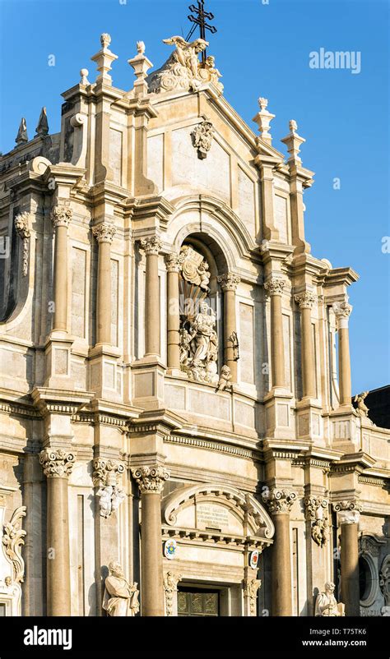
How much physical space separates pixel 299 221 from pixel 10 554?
10.5m

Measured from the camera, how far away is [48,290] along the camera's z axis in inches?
1012

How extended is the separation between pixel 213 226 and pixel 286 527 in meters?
6.32

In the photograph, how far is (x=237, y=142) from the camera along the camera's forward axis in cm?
2988

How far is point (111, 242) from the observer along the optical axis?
26.3 meters

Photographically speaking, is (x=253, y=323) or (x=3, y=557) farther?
(x=253, y=323)

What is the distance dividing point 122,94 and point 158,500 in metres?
8.03

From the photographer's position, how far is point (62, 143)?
2738cm

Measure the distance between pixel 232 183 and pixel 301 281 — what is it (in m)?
2.58

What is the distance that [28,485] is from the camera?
24484 millimetres

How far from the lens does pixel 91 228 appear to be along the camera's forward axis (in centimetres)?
2642

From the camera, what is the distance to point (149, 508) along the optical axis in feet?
82.5

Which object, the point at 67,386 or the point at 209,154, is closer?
the point at 67,386

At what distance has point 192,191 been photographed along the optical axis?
28438 millimetres

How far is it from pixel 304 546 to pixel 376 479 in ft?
10.2

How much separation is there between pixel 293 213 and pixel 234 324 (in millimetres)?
3542

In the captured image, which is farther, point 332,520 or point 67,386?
point 332,520

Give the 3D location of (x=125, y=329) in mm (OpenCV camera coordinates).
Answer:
(-1320, 8, 26406)

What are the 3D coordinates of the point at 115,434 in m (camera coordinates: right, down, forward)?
(-1.44, 1.91, 25.30)

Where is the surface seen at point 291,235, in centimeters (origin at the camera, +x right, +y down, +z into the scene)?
(211, -206, 3039)

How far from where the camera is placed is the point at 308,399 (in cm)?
2905
